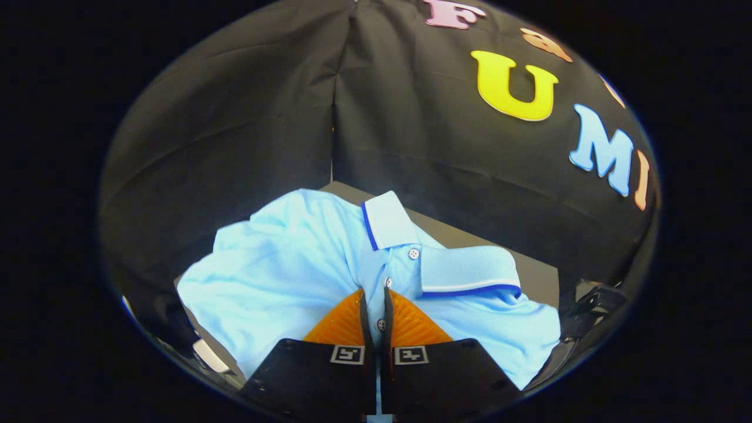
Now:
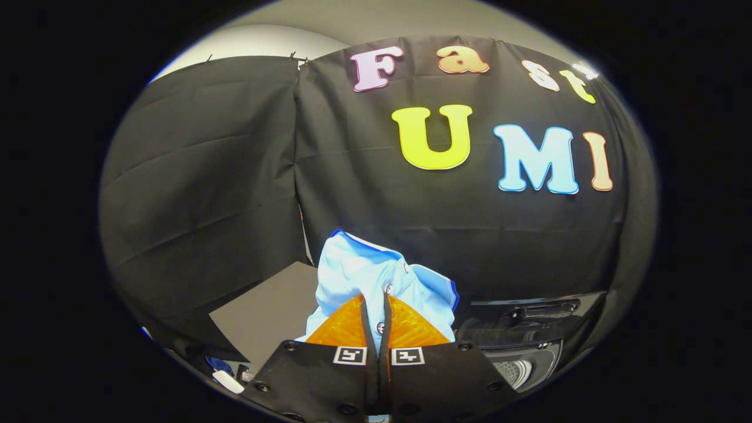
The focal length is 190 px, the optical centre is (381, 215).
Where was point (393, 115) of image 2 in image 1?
[474, 53]
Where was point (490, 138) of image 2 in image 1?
[570, 111]
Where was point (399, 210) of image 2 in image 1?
[460, 146]
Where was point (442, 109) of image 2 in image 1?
[528, 67]
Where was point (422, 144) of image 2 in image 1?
[502, 88]
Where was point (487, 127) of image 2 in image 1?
[568, 101]
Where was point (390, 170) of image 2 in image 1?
[459, 100]
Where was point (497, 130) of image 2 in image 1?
[577, 107]
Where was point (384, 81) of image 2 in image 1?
[464, 25]
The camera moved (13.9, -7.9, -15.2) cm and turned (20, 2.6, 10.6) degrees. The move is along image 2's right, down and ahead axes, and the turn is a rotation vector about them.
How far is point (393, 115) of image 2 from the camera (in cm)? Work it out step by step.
Same point in image 1: (474, 53)
Lens distortion: too large to triangulate
Estimated depth ~ 68.6 cm
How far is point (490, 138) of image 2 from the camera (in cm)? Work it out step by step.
Same point in image 1: (570, 111)
Lens distortion: too large to triangulate
Estimated depth ~ 57.8 cm
